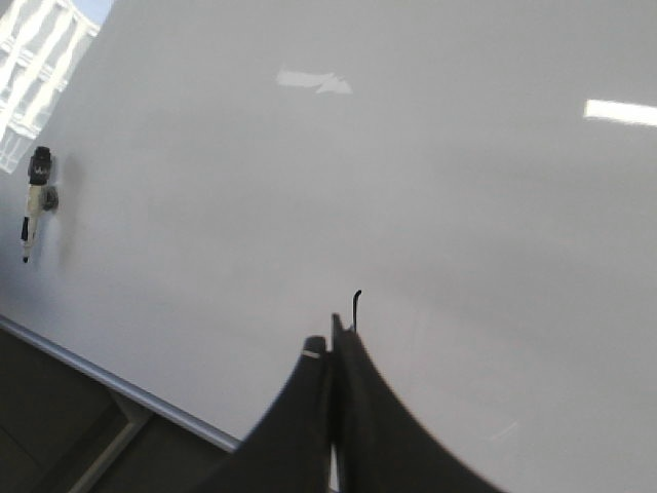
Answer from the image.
Q: Not the pixel distance, the real one: how far is the point at (651, 216) from the point at (590, 193)? No need to be exact. Answer in a sentence.
A: A string stretched from the point at (651, 216) to the point at (590, 193) would measure 35mm.
Q: How do the point at (651, 216) and the point at (80, 227) compare, which is closer to the camera? Answer in a sentence.
A: Weighing the point at (651, 216) against the point at (80, 227) for camera distance, the nearer is the point at (651, 216).
Q: how far away is the point at (590, 193) from the camera in this shot
No need to be exact. Answer in a sentence.
A: The camera sees the point at (590, 193) at a depth of 319mm.
Q: How far does the point at (199, 300) sit from the point at (169, 268)? No need to be exact. Answer in a sentence.
A: Between the point at (169, 268) and the point at (199, 300), the distance is 47mm.
